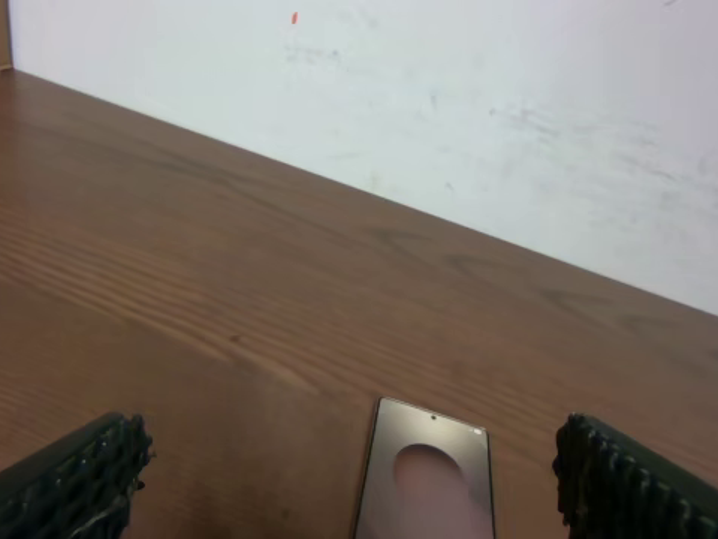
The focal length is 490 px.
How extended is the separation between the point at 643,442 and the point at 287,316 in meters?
0.289

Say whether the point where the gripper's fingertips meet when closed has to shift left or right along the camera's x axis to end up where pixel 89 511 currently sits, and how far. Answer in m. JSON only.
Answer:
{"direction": "left", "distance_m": 0.043}

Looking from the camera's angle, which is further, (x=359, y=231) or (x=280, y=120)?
(x=280, y=120)

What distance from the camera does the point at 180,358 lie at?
0.309 metres

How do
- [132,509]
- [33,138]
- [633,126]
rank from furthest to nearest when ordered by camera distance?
[633,126] → [33,138] → [132,509]

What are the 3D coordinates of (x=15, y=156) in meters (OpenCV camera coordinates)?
(-0.325, -0.107, 0.451)

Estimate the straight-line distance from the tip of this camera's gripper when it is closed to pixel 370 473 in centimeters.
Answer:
20.0

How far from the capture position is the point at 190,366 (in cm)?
30.7

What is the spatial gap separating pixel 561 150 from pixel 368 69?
0.234 metres

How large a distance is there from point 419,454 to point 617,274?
1.440 ft

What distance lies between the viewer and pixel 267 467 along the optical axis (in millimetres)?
265

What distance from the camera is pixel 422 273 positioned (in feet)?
1.603

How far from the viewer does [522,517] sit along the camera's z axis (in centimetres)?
28.6

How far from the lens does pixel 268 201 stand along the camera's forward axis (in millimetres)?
519

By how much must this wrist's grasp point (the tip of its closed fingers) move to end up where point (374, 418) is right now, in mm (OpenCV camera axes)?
(12, 62, 218)

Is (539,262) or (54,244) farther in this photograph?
(539,262)

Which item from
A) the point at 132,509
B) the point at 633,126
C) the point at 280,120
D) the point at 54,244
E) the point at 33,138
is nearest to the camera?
the point at 132,509

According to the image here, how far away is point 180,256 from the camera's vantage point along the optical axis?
39.6cm

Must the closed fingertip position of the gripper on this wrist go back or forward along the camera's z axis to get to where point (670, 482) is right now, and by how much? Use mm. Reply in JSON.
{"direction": "back", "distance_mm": 27}

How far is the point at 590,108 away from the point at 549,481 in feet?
1.287

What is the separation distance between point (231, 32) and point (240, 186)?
0.595 ft

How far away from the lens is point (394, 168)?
590mm

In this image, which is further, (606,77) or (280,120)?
(280,120)

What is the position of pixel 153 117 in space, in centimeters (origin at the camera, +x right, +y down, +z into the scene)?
(-26.5, -19.5, 61.8)

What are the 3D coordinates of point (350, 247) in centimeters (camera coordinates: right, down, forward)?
(-0.9, -2.2, 48.8)

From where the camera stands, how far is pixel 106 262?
0.365 metres

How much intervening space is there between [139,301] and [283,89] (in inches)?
13.15
